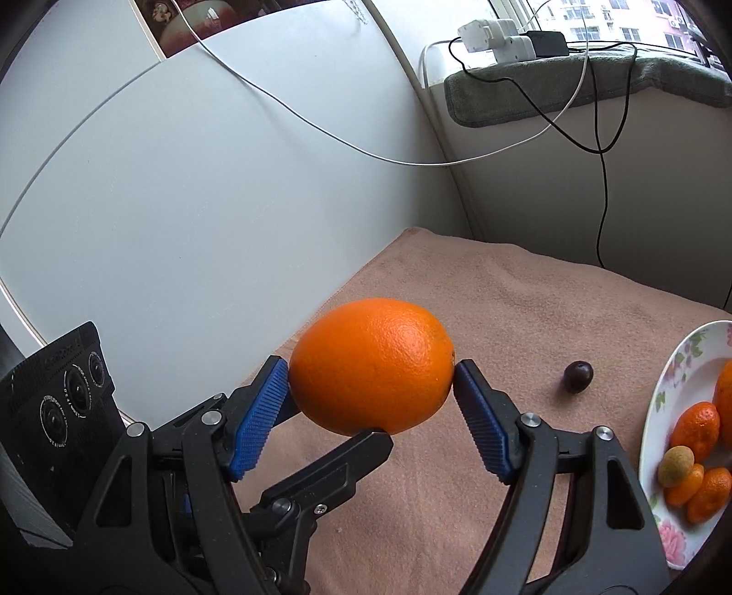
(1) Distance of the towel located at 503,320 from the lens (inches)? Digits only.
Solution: 9
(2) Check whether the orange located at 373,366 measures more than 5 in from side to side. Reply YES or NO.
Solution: NO
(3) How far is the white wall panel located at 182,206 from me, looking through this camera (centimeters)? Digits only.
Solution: 24
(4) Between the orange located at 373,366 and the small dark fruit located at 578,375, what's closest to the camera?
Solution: orange
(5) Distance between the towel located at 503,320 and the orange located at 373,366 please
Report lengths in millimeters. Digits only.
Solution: 182
